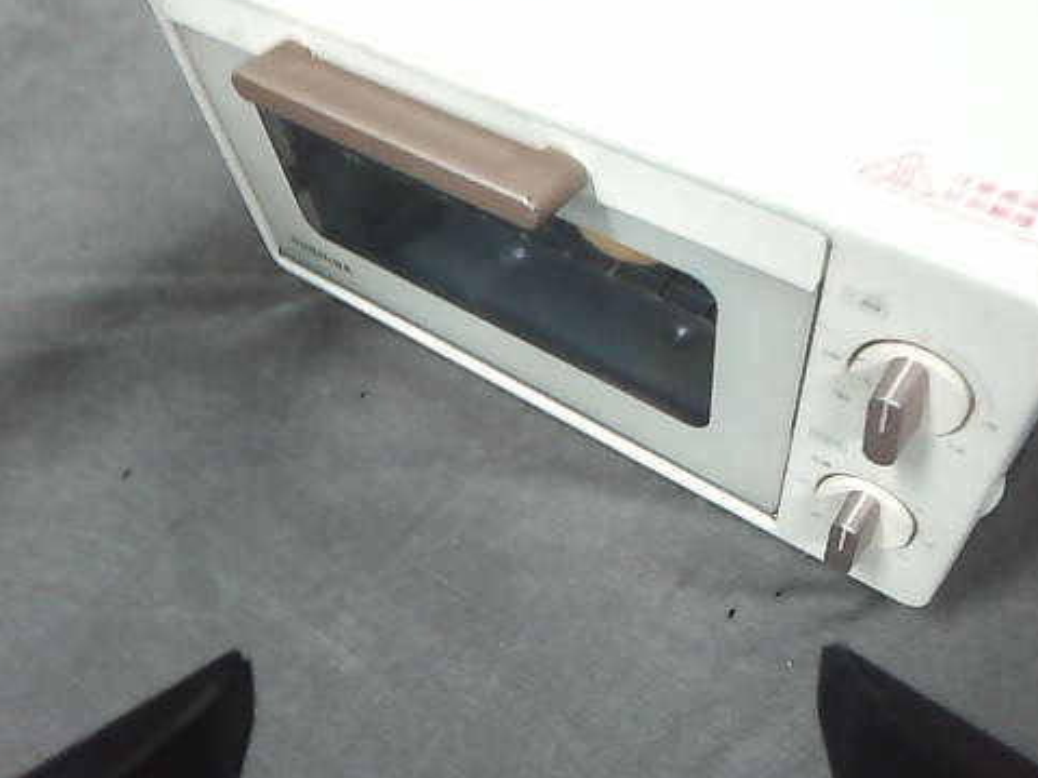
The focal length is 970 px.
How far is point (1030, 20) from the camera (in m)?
0.294
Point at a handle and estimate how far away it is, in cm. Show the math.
Pixel: (504, 178)
Opposite edges: (391, 167), (420, 102)
Apparent size = √((420 − 391)² + (167 − 102)²) = 71 px
Real size ≈ 2.4 cm
Distance = focal length × real size ÷ apparent size = 970 × 2.4 ÷ 71 = 32.8 cm
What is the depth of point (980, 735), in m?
0.095
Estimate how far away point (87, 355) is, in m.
0.535
